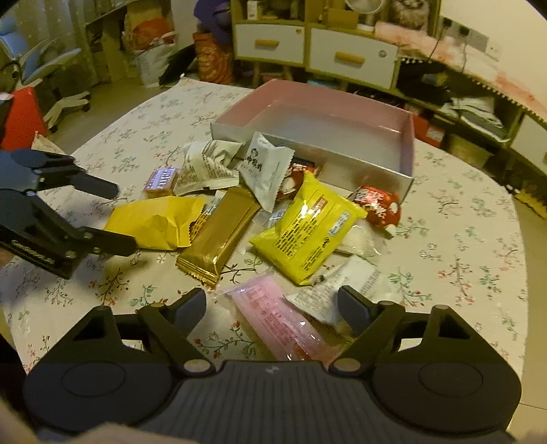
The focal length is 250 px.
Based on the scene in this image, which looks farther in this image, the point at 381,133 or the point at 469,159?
the point at 469,159

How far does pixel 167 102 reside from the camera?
469 mm

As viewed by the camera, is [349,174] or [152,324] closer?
[152,324]

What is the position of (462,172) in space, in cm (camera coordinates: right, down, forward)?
(30.9, -9.8, 31.9)

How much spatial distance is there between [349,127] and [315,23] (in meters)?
0.812

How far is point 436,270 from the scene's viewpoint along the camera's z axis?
0.716 feet

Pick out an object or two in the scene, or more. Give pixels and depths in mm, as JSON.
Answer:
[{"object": "pink packet", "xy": [277, 321], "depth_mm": 167}]

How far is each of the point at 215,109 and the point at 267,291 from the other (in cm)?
37.5

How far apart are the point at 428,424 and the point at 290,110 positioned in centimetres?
45.1

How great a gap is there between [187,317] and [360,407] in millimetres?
85

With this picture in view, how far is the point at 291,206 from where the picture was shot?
0.678ft

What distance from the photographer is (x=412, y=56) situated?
2.174 feet

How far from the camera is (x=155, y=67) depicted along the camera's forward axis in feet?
4.200

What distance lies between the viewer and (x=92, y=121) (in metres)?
1.211

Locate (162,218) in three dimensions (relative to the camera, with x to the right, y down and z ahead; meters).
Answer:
(-0.098, -0.013, 0.213)

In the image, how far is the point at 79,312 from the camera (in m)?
0.188

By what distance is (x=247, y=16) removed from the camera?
0.888 metres

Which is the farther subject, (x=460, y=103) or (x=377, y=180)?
(x=460, y=103)
